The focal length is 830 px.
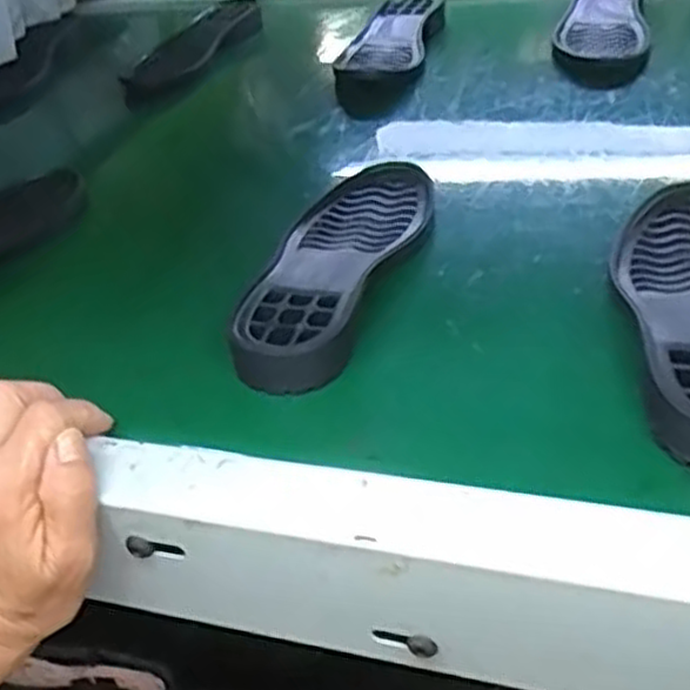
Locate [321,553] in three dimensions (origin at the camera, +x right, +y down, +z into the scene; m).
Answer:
(-0.010, 0.086, 0.346)

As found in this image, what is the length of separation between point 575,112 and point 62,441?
495 mm

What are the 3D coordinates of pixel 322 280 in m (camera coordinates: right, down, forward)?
(-0.013, -0.036, 0.466)

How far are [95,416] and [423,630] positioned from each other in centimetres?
18.0

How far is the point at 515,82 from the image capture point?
734mm

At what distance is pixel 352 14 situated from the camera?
3.933ft

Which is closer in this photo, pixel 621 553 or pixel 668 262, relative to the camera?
pixel 621 553

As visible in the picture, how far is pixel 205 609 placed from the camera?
392 millimetres

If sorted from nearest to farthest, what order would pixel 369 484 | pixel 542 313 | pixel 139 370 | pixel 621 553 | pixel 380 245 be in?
pixel 621 553
pixel 369 484
pixel 542 313
pixel 380 245
pixel 139 370

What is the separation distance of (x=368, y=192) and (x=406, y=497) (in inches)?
10.89

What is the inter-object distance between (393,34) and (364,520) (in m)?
0.641

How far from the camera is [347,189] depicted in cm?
57.4

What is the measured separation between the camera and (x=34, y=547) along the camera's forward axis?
13.90 inches

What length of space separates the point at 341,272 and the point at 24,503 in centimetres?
21.4

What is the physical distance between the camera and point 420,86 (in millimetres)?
755

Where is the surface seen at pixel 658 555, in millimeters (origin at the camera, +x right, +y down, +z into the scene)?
(115, 77, 312)

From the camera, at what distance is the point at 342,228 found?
0.543m

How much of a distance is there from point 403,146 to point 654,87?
39.1 cm

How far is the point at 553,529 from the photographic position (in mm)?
326

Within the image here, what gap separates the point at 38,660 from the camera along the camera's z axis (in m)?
0.666

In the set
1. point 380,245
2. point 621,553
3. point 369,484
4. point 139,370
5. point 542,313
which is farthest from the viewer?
point 139,370

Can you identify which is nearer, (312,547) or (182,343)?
(312,547)

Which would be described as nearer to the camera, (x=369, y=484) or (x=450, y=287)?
(x=369, y=484)
